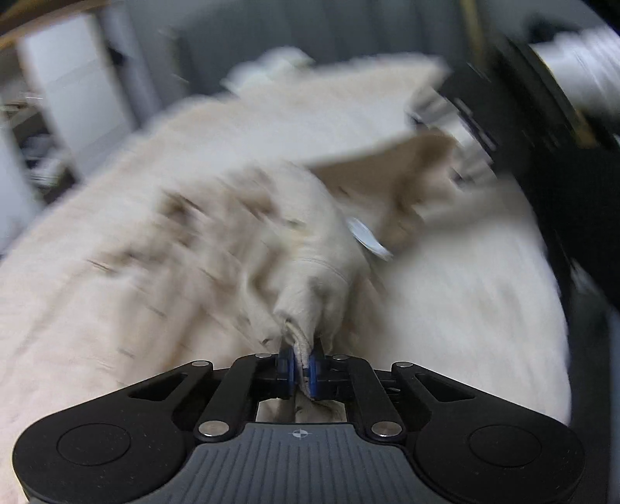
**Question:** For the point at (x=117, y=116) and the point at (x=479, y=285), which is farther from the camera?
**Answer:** the point at (x=117, y=116)

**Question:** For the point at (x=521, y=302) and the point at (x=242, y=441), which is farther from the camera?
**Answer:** the point at (x=521, y=302)

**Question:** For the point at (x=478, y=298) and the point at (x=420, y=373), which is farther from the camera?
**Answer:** the point at (x=478, y=298)

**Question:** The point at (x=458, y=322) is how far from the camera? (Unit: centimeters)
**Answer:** roughly 19.9 centimetres

